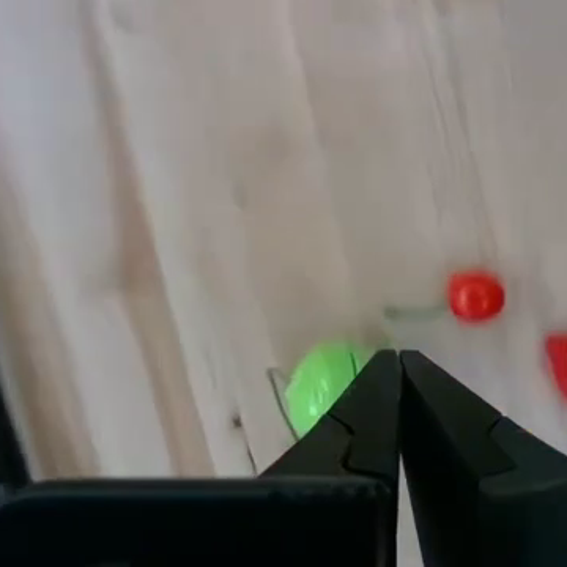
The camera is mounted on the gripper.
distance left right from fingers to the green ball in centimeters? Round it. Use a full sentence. The arm's lateral step to align the jaws with the green ball is 2 cm to the left.
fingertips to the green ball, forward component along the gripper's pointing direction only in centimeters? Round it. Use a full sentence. In the gripper's forward direction, the gap from the tips to the green ball measures 11 cm.
